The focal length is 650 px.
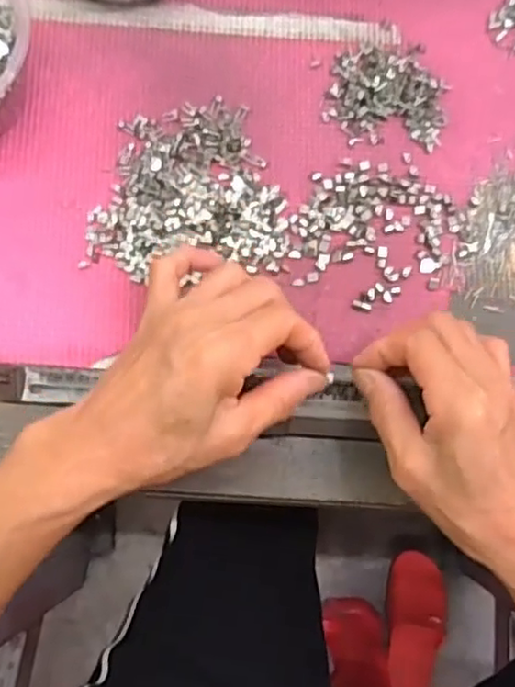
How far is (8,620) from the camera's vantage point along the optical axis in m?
0.79

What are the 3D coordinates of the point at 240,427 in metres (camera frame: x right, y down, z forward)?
(-0.007, 0.041, 0.309)

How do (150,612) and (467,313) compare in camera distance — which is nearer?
(467,313)

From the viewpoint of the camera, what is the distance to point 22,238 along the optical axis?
393mm

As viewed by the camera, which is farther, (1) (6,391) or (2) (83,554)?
(2) (83,554)

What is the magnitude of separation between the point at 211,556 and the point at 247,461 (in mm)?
248

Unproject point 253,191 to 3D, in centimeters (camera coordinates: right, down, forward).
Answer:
(-0.1, -8.8, 39.6)

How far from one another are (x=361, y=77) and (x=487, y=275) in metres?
0.14

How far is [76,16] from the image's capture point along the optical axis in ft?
1.41

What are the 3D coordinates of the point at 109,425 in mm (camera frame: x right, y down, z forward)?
(-65, 38, 295)

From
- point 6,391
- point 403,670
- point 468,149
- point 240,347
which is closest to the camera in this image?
point 240,347

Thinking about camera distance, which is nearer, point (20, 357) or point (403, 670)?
point (20, 357)

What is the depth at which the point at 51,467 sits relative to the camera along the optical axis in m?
0.29

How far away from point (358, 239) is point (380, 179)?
4.1 centimetres

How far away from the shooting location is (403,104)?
411mm

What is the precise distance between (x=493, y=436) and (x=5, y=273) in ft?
0.92

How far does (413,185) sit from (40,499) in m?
0.27

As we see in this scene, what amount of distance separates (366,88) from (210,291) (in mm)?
182

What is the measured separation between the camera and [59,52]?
0.42 meters

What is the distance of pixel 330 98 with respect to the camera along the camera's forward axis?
1.363 feet

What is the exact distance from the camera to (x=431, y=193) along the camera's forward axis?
39.8 cm

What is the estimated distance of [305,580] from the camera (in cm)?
59.0

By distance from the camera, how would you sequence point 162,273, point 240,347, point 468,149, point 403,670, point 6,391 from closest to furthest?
point 240,347 < point 162,273 < point 6,391 < point 468,149 < point 403,670
